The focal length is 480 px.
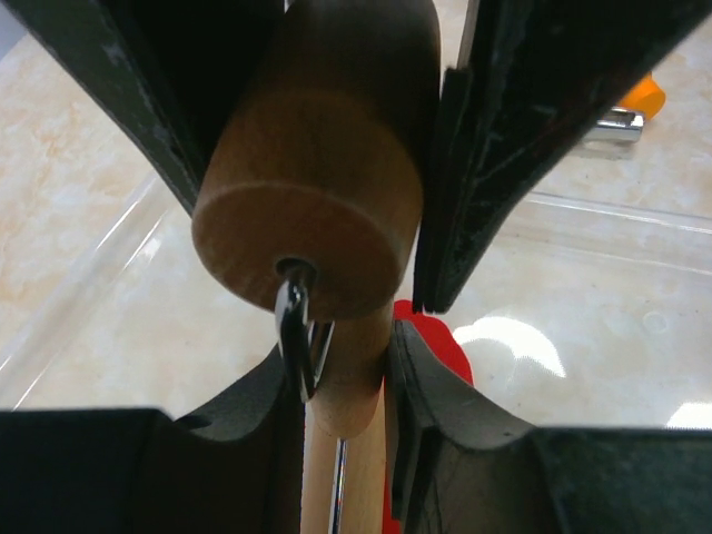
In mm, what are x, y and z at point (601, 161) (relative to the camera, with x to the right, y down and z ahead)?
(146, -63, 286)

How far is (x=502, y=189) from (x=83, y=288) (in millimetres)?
324

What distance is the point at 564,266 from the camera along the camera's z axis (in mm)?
252

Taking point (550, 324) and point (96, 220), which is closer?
point (550, 324)

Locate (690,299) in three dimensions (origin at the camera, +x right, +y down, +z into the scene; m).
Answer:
(0.159, 0.016, 0.228)

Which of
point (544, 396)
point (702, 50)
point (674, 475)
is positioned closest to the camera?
point (674, 475)

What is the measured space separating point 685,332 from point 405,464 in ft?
0.607

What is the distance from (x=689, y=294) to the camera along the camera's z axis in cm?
23.0

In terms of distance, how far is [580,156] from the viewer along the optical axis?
0.956ft

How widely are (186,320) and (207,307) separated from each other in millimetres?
14

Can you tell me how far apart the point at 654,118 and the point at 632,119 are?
0.123ft

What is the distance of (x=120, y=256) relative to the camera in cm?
32.4

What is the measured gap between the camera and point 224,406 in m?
0.082

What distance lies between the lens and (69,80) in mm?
488

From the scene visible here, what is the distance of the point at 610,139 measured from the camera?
0.931 ft

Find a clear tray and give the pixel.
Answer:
[653,239]

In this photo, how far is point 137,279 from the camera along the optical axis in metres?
0.308

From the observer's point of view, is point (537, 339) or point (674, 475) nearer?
point (674, 475)
